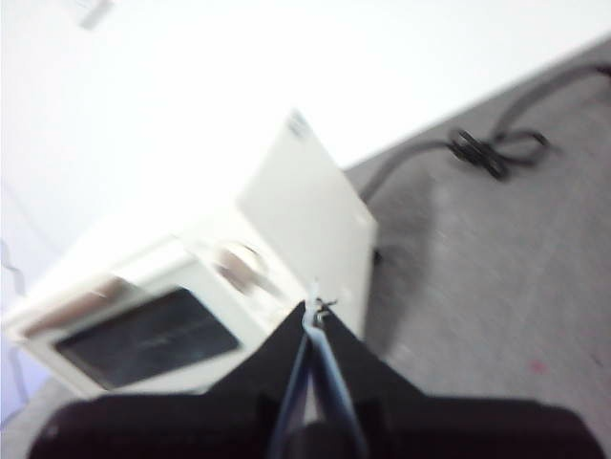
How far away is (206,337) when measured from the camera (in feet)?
1.295

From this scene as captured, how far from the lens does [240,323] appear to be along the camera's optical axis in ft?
1.211

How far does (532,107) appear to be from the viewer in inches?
22.09

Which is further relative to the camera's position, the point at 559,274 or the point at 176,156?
the point at 176,156

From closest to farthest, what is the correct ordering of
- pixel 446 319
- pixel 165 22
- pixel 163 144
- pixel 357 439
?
pixel 357 439
pixel 446 319
pixel 165 22
pixel 163 144

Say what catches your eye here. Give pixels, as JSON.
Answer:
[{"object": "cord", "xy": [497, 148]}]

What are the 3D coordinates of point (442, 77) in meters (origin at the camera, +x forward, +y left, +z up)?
(0.667, -0.200, 0.232)

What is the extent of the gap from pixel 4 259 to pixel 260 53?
0.819 metres

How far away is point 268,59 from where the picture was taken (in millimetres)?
699

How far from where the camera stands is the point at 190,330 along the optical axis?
0.395 metres

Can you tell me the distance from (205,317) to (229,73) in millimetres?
485

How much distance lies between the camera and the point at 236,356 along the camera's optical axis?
399 millimetres

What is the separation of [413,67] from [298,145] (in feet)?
1.093

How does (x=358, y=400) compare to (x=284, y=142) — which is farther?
(x=284, y=142)

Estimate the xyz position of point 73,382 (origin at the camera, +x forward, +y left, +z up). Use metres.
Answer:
(0.497, 0.276, -0.177)

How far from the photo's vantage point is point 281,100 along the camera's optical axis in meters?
0.733

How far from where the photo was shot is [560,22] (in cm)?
59.1

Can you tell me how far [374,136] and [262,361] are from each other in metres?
0.690
